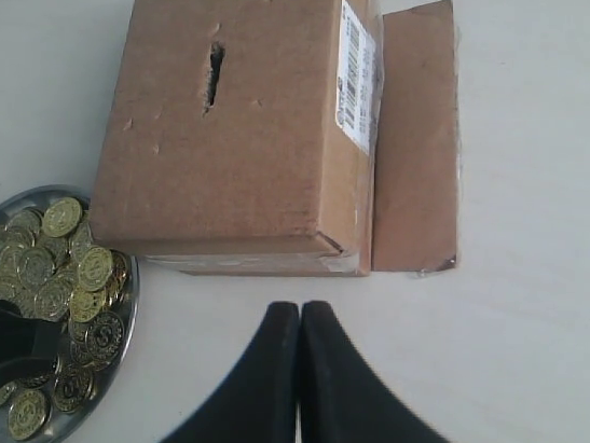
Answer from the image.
Q: What's the camera depth reading for the point at [362, 258]? I need it in meters.
A: 0.304
Q: Give me the depth of the box at pixel [235, 118]. I need it in meters.
A: 0.271
Q: Could you tell me how far apart the point at [119, 115] and the plate at pixel [127, 313] really are? I need it in meters.
A: 0.146
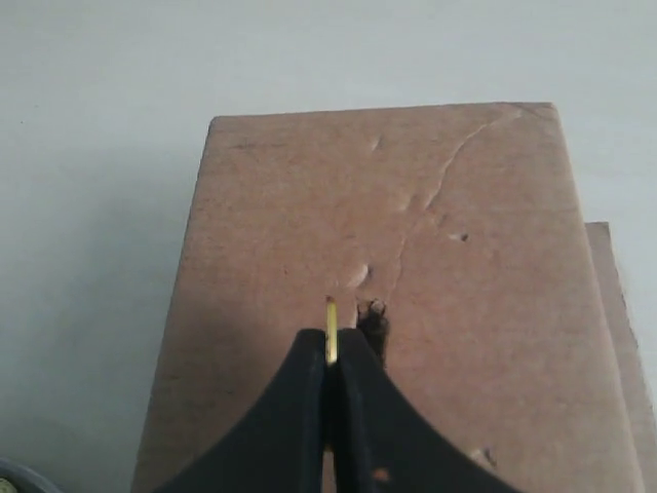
Q: What's the camera depth reading for the brown cardboard box at pixel [411, 257]? I need it in meters.
A: 0.164
Q: Give me the depth of the point at [137, 262]. I need it in meters.
A: 0.298
Q: Could you tell me how far apart the point at [512, 328] and the brown cardboard box at pixel [411, 257] really are? I need it in meters.
A: 0.037
